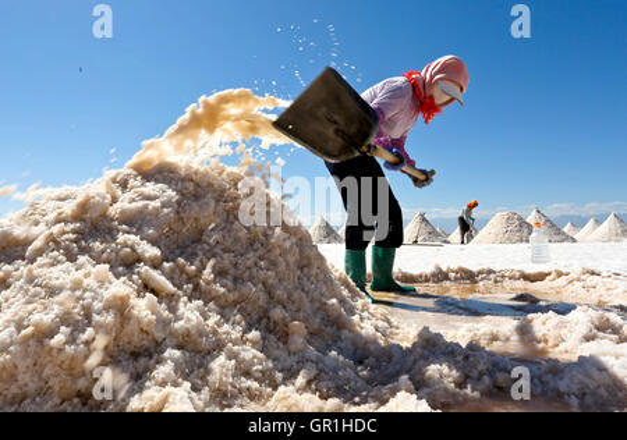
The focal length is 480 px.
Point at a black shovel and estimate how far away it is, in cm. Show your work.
Pixel: (336, 123)
Edges: (296, 100), (432, 176)
Size in the image = √((432 − 296)² + (176 − 100)²) = 156 px
Physical size ≈ 77.6 cm
Depth = focal length × physical size ÷ size in the image = 480 × 77.6 ÷ 156 = 238.8 cm
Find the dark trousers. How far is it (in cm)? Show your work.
Pixel: (368, 203)
Edges: (350, 159), (385, 247)
Size in the image = √((385 − 350)² + (247 − 159)²) = 95 px
Physical size ≈ 58.0 cm
Depth = focal length × physical size ÷ size in the image = 480 × 58.0 ÷ 95 = 293.1 cm
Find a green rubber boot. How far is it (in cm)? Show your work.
Pixel: (357, 269)
Edges: (350, 249), (368, 298)
Size in the image = √((368 − 350)² + (298 − 249)²) = 52 px
Physical size ≈ 31.9 cm
Depth = focal length × physical size ÷ size in the image = 480 × 31.9 ÷ 52 = 294.5 cm
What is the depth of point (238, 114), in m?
2.311
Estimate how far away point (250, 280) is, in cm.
190.9
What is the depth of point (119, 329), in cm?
157.4
